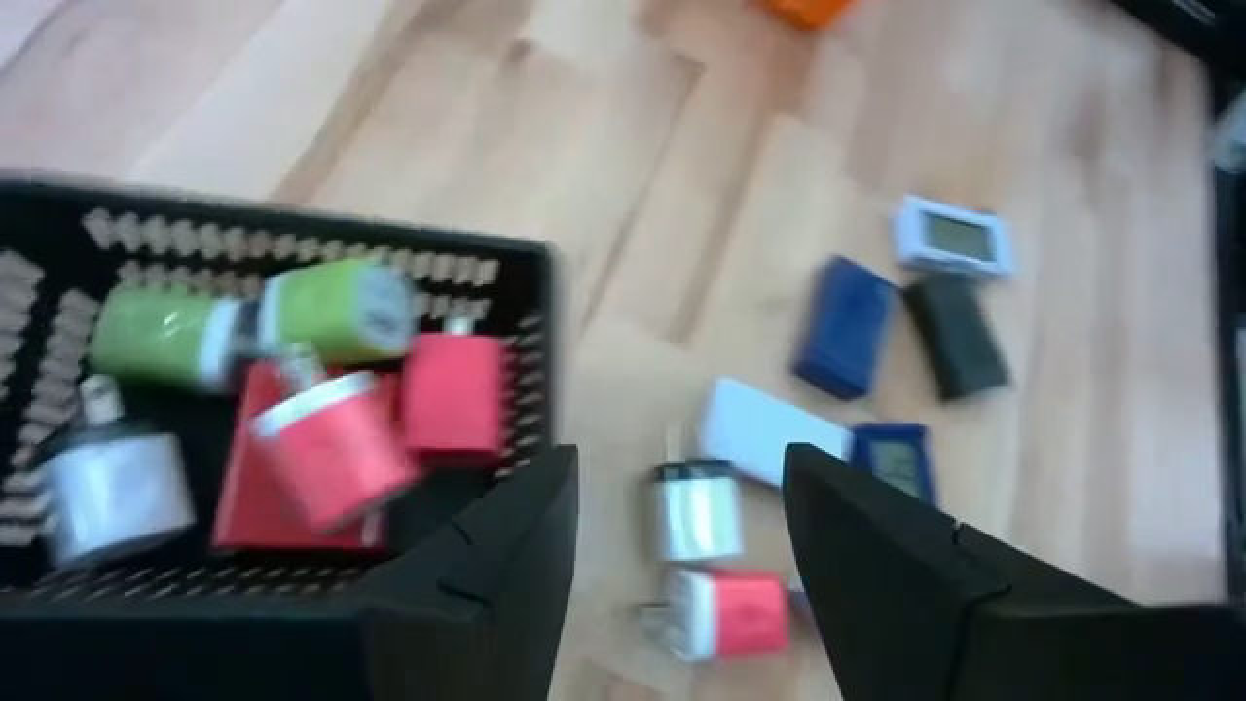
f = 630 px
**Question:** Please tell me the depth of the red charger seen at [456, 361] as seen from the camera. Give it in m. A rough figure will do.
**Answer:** 0.20

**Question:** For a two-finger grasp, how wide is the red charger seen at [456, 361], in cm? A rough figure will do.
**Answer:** 3

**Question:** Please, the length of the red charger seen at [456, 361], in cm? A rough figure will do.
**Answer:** 5

